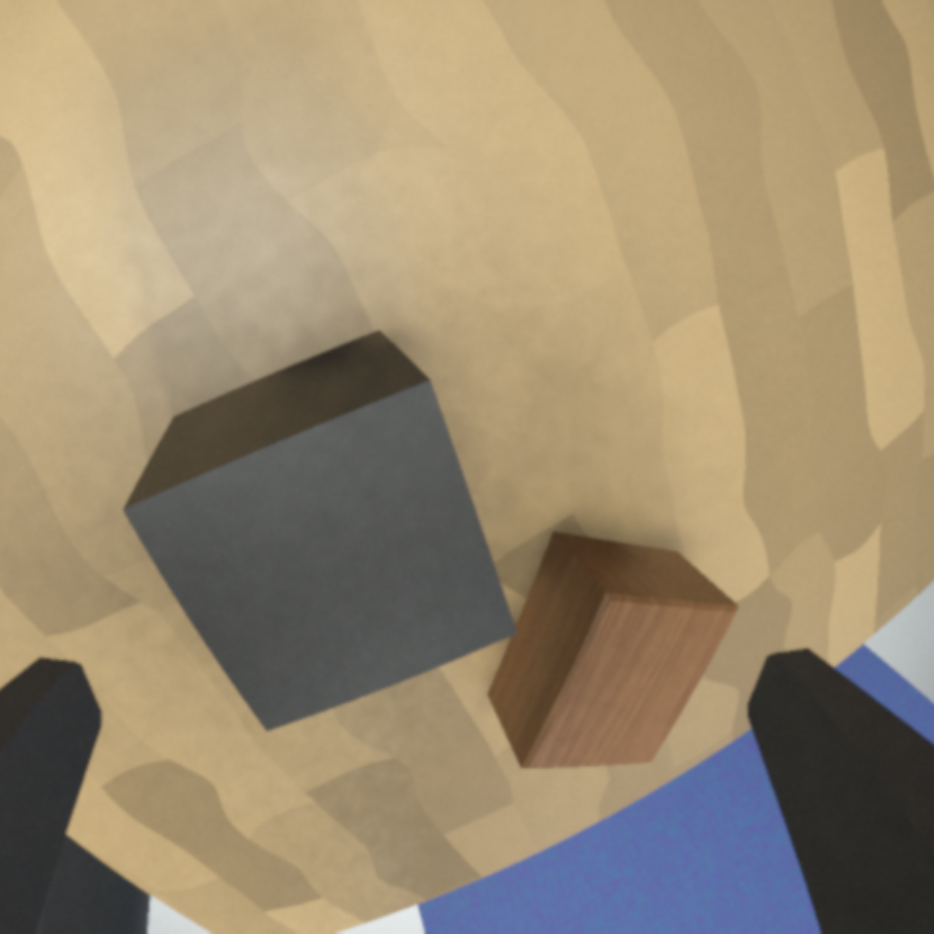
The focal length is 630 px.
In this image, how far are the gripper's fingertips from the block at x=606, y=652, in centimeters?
Looks like 8.9 cm.

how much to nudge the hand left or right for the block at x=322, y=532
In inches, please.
Roughly 0.7 in left.

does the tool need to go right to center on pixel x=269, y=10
No.

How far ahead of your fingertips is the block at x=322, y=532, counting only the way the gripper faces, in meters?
Close to 0.032 m.

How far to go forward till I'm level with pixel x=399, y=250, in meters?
0.093 m forward.

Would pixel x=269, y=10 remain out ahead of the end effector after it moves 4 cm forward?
Yes.

